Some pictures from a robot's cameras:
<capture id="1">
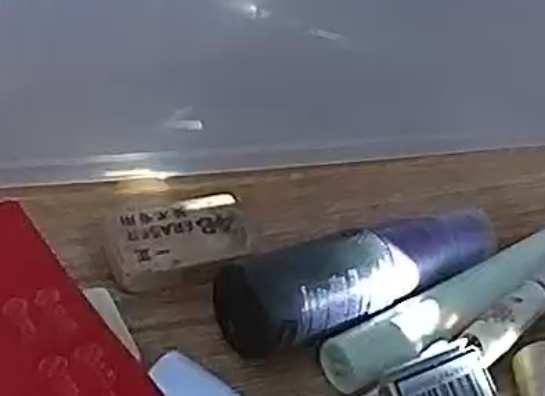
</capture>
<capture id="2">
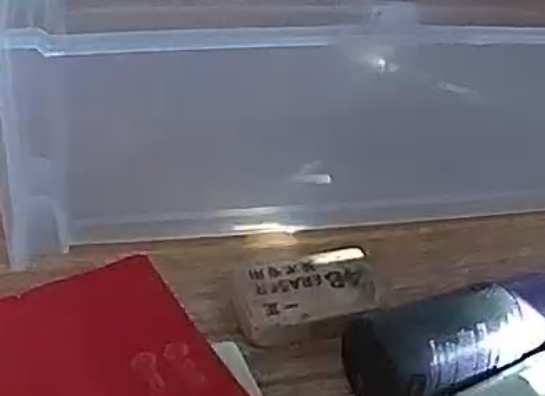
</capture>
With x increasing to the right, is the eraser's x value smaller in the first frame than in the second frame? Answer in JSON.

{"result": "yes"}

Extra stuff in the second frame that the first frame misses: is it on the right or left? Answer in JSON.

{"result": "left"}

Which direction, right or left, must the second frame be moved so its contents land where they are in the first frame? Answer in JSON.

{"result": "left"}

